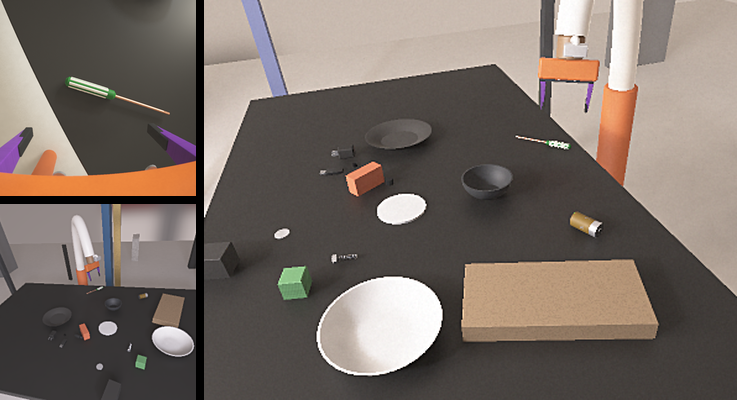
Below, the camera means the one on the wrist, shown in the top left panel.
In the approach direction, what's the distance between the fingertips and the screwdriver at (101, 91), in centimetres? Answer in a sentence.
The screwdriver at (101, 91) lies ahead of the gripper tips, along the gripper axis, by 6.5 centimetres.
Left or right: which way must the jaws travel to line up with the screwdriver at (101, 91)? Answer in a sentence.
Relative to the end effector, the screwdriver at (101, 91) falls on the right.
